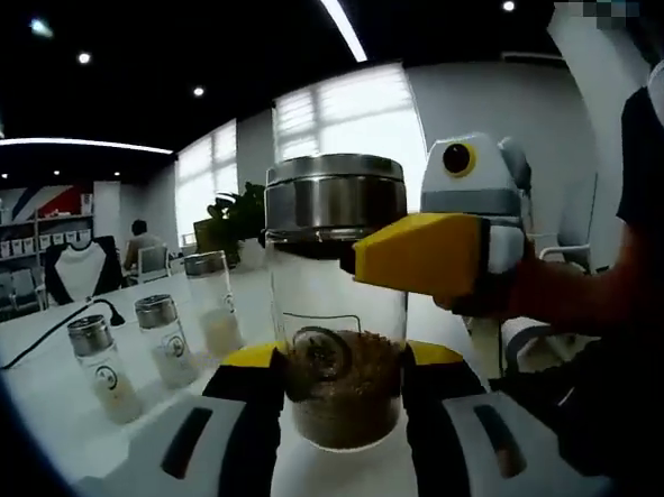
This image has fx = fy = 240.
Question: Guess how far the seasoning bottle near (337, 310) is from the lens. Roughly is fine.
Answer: 3 inches

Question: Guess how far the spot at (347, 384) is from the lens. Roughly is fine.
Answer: 3 inches

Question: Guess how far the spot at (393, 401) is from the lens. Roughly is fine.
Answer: 3 inches

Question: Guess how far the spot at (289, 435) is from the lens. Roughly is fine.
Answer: 5 inches

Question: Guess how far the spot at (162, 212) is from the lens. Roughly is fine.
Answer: 145 inches

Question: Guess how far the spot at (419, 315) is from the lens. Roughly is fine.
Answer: 12 inches

